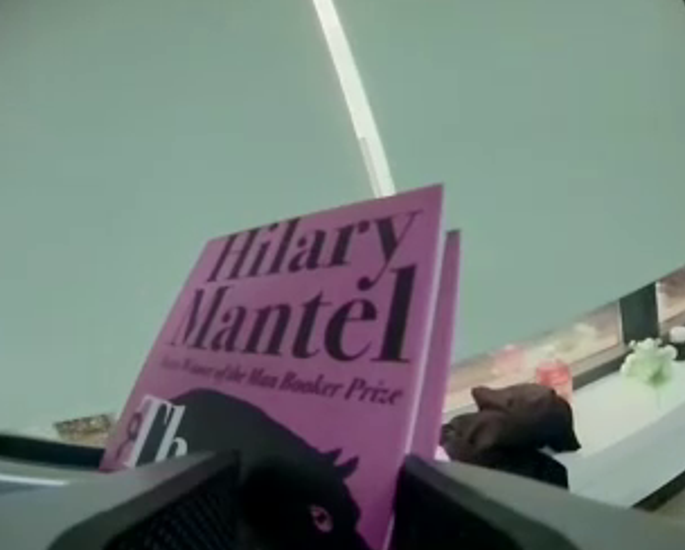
distance camera the spot at (x=21, y=291)
765 mm.

I'd like to know the distance between the spot at (x=107, y=19) and the spot at (x=125, y=276).
791 mm.

Compute the depth of the spot at (x=217, y=39) in camera coordinates.
772 mm.

